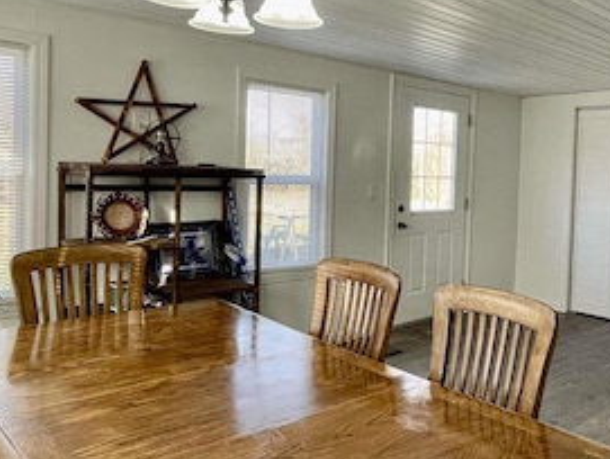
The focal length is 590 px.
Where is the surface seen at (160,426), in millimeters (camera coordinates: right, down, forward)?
(-284, 422, 1455)

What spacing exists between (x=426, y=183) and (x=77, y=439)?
4092mm

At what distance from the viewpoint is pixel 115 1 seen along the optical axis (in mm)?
3296

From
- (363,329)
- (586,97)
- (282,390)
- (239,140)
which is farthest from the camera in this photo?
(586,97)

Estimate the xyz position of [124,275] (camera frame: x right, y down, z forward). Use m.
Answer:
(-0.68, 0.18, 2.72)

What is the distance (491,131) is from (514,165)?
498mm

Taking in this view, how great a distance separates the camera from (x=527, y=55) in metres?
3.66

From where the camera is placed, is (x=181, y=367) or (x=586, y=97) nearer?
(x=181, y=367)

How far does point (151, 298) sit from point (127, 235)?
1.24 ft

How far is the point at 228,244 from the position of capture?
395 centimetres

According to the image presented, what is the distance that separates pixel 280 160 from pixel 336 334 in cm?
234

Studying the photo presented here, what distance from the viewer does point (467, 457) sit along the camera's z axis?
1.19 metres

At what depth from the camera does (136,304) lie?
2.61 metres

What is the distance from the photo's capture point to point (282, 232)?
174 inches

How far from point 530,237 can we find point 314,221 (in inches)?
97.3

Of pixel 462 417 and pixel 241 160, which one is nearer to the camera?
pixel 462 417

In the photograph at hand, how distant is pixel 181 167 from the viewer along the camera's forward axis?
11.3ft

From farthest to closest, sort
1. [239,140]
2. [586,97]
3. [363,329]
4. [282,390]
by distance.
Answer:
[586,97] → [239,140] → [363,329] → [282,390]

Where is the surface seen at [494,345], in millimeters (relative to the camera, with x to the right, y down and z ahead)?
(523, 319, 1578)

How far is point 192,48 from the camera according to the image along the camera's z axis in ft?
12.6

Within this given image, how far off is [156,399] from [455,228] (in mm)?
4128

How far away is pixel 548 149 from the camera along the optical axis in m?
5.45

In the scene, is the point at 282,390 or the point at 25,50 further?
the point at 25,50
